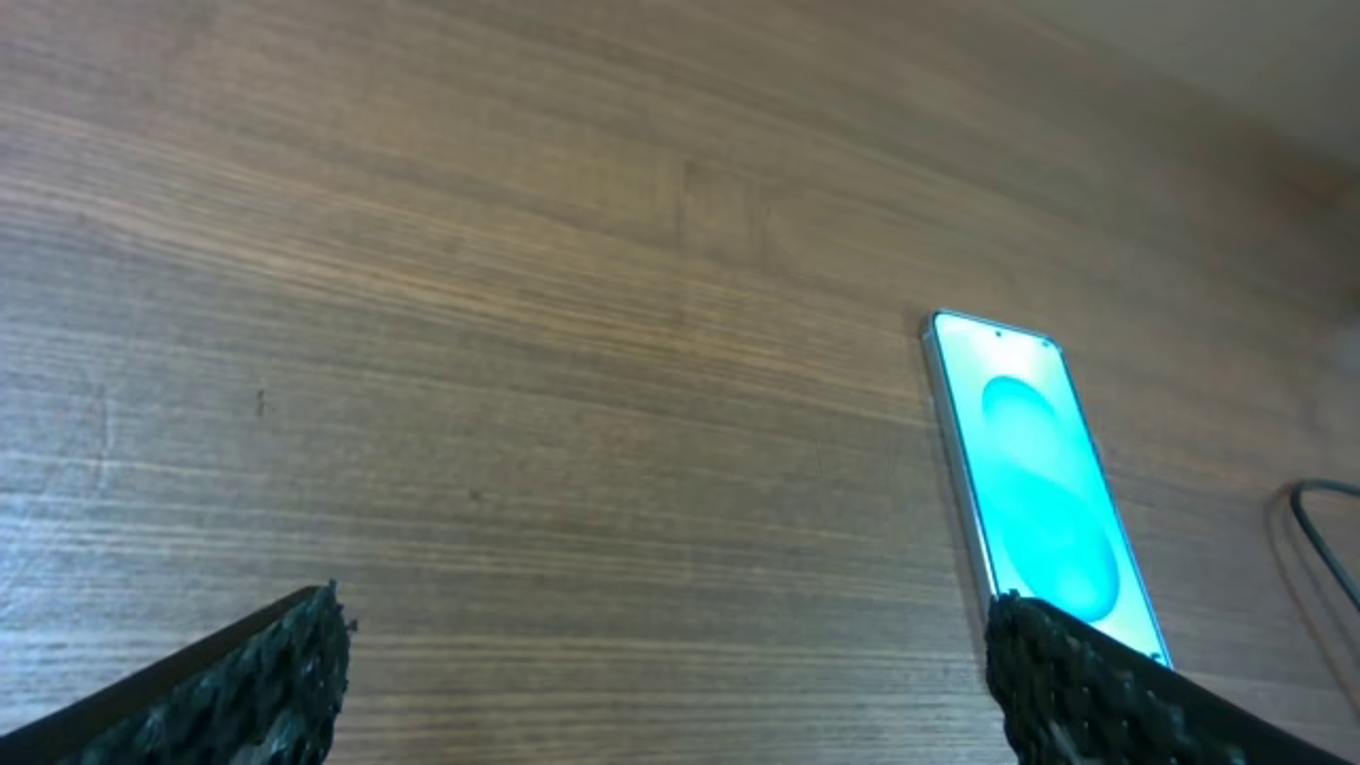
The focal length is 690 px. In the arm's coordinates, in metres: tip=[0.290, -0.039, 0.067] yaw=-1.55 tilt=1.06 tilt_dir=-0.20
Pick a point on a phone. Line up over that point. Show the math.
Phone: at (1050, 549)
Spot straight below the gripper: (549, 704)
Gap right in the picture ≈ 0.169 m
Gap up in the picture ≈ 0.057 m
Picture right, in the arm's axes = (cos(yaw), sin(yaw)) = (cos(-1.55), sin(-1.55)) = (0.021, -1.000)
Picture up, in the arm's axes = (-sin(yaw), cos(yaw)) = (1.000, 0.021)
Move = gap right * picture right + gap up * picture up = 0.169 * (0.021, -1.000) + 0.057 * (1.000, 0.021) = (0.061, -0.168) m
New position = tip + move = (0.290, -0.039) + (0.061, -0.168) = (0.351, -0.207) m
Distance to move = sqrt(0.061^2 + (-0.168)^2) = 0.179 m
Lined up before moving (within 0.02 m)? 0.179 >= 0.02, so no
